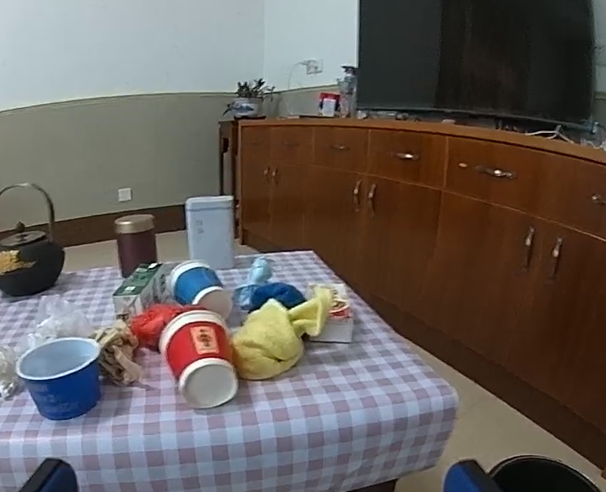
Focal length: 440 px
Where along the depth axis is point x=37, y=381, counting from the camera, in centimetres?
Roughly 32.1 cm

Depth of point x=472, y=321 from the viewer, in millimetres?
Roughly 1272 mm

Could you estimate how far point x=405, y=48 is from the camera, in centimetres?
Roughly 174.5 cm

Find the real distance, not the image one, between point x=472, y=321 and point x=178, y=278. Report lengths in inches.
Roughly 39.6 in

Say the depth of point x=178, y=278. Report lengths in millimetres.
Roughly 568 mm

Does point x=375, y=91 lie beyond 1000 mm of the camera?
Yes

